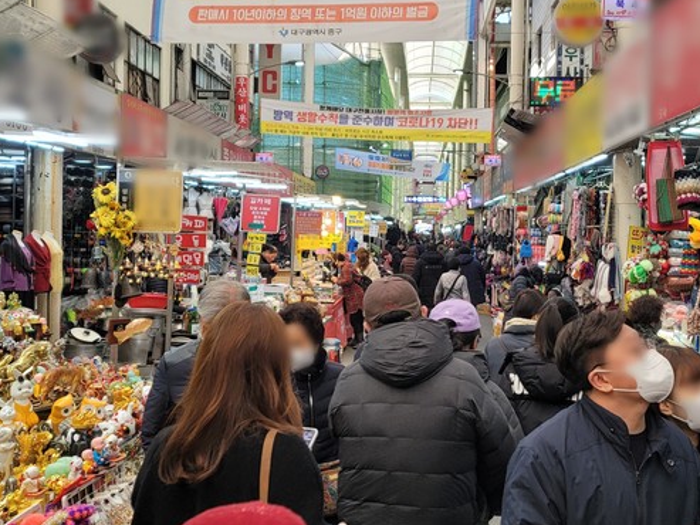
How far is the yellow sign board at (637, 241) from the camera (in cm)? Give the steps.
Edge pixels: (637, 225), (635, 257)
True size ≈ 31.8 cm
Apparent size = √((637 − 635)² + (257 − 225)²) = 32 px
Focal length ≈ 810 px
Depth = focal length × true size ÷ apparent size = 810 × 31.8 ÷ 32 = 804.9 cm
